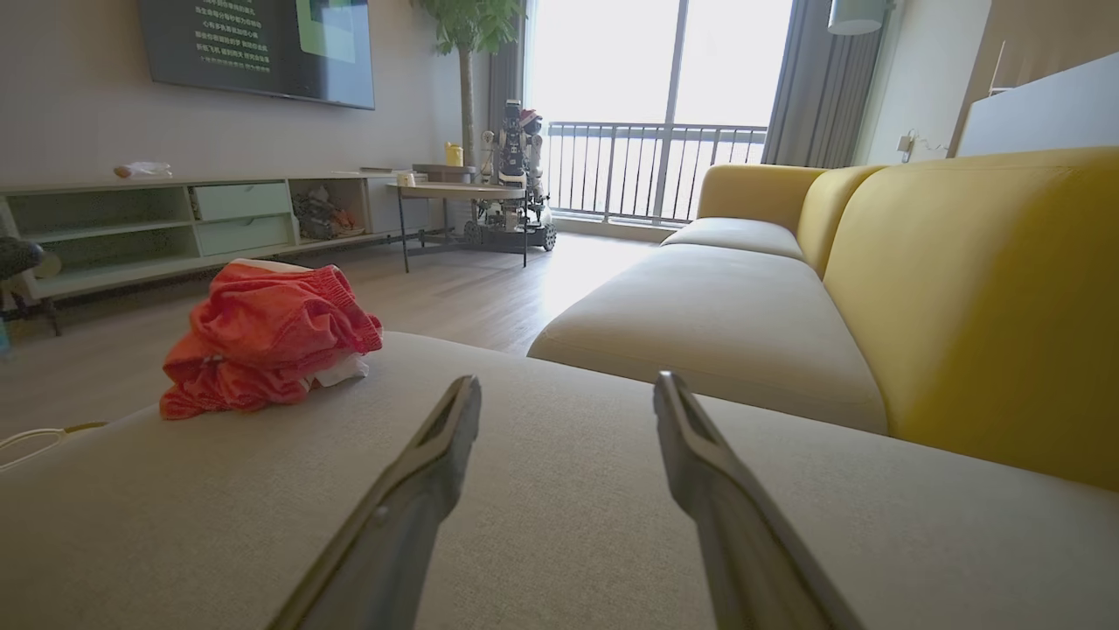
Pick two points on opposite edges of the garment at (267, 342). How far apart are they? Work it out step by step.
Real size ≈ 15.2 cm
Opposite edges: (258, 261), (274, 405)
Size in pixels = √((274 − 258)² + (405 − 261)²) = 145 px
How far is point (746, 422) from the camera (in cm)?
43.5
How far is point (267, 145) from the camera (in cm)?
231.4
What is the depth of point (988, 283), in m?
0.49
